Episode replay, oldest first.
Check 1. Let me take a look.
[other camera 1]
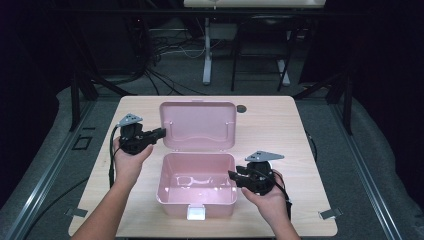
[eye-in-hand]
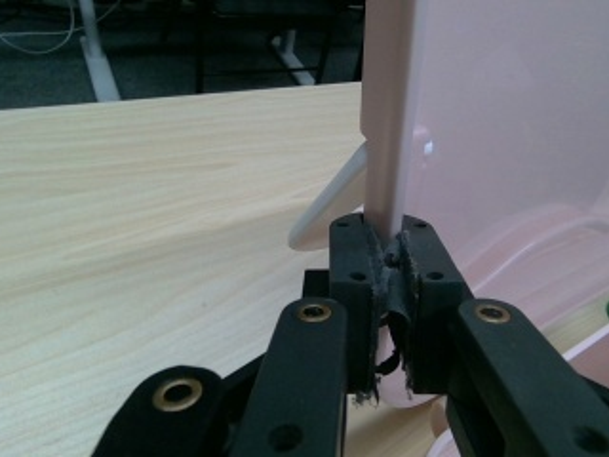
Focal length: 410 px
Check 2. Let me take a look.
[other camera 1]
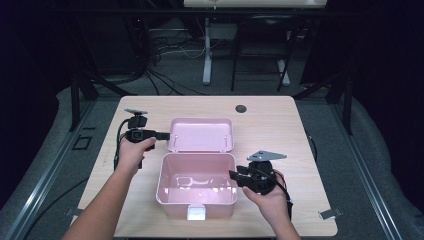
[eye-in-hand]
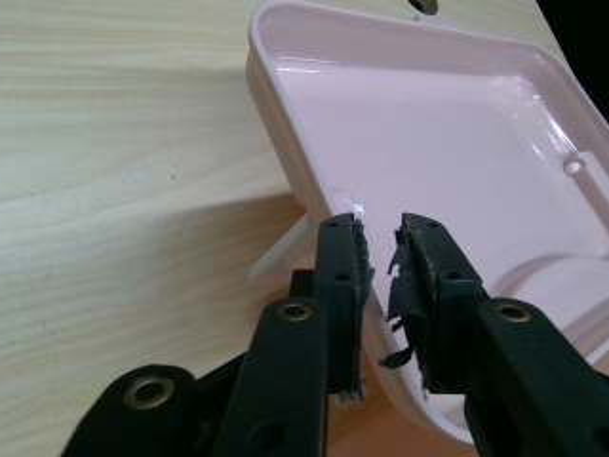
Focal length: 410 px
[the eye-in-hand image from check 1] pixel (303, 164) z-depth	40.6 centimeters.
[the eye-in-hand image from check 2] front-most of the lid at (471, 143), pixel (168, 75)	The lid at (471, 143).
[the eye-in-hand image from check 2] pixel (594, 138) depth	23.2 centimeters.
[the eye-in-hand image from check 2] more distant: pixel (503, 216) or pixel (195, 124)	Pixel (195, 124).
